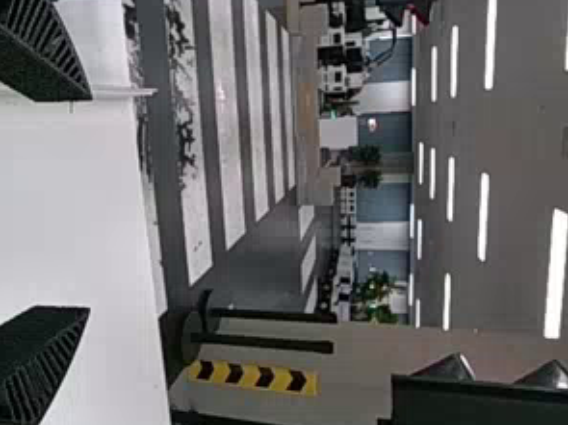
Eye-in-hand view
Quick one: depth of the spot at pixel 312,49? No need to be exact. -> That's 7.4m.
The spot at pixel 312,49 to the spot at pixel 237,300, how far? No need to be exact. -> They're about 5.3m apart.
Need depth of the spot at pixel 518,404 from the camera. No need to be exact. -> It's roughly 1.6m from the lens.
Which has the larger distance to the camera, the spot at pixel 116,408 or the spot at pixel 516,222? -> The spot at pixel 516,222 lies farther out.
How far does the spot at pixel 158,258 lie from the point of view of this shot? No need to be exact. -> Depth: 2.2m.
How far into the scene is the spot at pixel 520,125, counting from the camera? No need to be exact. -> 4.8m or so.
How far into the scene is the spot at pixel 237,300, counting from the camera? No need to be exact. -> Maybe 3.6m.
